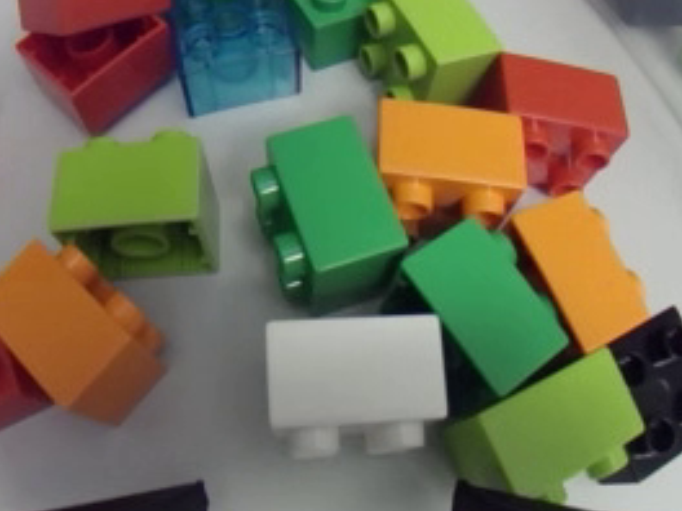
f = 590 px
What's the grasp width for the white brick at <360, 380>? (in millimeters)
20 millimeters.
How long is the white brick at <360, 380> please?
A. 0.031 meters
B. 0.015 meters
A
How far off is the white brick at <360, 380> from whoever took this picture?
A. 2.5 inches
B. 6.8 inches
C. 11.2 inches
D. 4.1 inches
D
